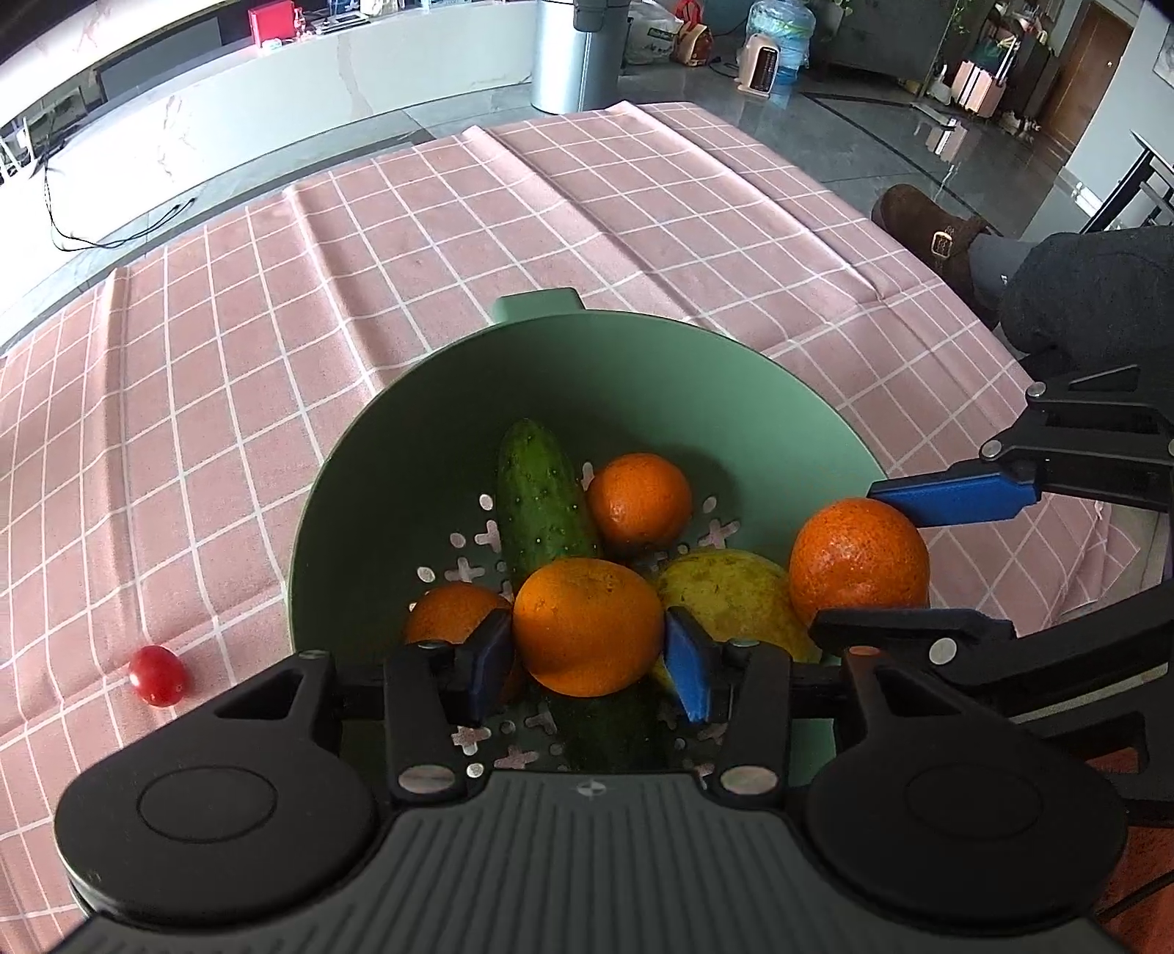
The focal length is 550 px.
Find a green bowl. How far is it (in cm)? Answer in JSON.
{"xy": [381, 470], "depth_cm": 17.0}
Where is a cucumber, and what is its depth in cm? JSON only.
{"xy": [538, 495], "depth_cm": 19.1}
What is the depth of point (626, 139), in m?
0.422
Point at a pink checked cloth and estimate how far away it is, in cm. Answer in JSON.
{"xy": [293, 293], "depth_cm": 28.9}
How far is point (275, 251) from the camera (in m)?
0.309
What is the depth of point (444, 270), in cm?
30.8
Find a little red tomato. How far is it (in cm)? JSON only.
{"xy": [157, 675], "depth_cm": 16.1}
